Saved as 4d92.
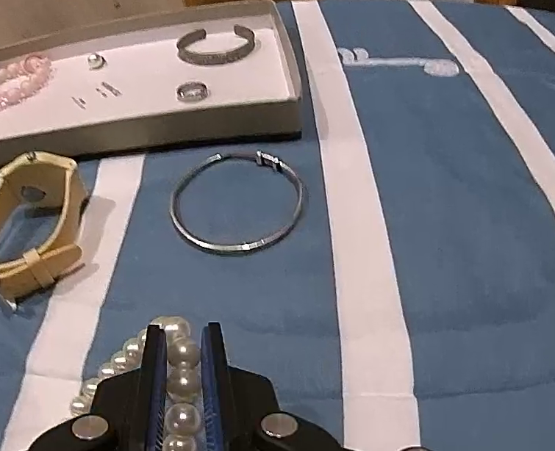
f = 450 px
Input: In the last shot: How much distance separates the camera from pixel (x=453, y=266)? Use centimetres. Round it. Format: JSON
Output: {"estimate_cm": 20}
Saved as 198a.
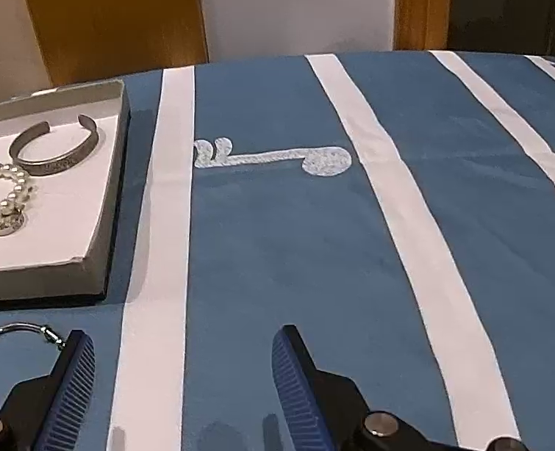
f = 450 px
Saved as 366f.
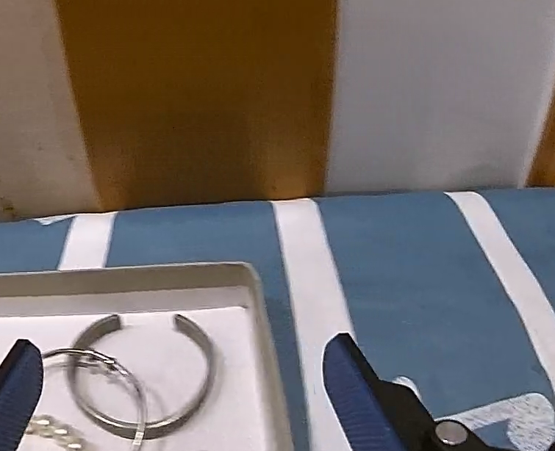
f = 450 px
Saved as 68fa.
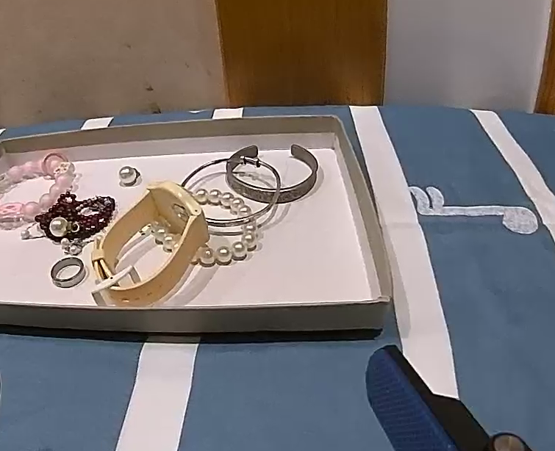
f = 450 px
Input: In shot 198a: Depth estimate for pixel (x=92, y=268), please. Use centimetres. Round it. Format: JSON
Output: {"estimate_cm": 19}
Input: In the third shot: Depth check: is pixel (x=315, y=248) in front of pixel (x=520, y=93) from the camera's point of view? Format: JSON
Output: {"estimate": true}
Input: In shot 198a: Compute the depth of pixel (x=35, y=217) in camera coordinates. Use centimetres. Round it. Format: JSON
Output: {"estimate_cm": 24}
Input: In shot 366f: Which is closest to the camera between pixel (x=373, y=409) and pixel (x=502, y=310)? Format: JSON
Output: {"estimate": "pixel (x=373, y=409)"}
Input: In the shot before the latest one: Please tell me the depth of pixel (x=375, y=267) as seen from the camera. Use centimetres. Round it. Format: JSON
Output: {"estimate_cm": 26}
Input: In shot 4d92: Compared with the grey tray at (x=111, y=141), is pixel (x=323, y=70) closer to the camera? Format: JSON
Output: {"estimate": false}
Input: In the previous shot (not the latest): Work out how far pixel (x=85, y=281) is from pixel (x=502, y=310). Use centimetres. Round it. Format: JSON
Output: {"estimate_cm": 23}
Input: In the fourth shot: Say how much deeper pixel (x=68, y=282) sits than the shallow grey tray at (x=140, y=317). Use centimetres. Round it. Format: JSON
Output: {"estimate_cm": 4}
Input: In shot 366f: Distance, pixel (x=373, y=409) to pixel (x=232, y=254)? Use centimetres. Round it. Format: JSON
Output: {"estimate_cm": 18}
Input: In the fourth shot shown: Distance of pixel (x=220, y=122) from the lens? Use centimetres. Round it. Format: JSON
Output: {"estimate_cm": 35}
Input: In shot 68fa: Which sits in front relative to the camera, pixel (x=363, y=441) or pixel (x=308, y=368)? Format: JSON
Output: {"estimate": "pixel (x=363, y=441)"}
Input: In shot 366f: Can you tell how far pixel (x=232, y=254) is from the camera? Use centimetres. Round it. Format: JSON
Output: {"estimate_cm": 26}
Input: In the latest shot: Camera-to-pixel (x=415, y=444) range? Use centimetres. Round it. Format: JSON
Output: {"estimate_cm": 9}
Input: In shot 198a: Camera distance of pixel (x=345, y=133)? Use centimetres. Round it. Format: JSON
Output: {"estimate_cm": 30}
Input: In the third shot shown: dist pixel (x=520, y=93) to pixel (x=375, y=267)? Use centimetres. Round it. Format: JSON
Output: {"estimate_cm": 19}
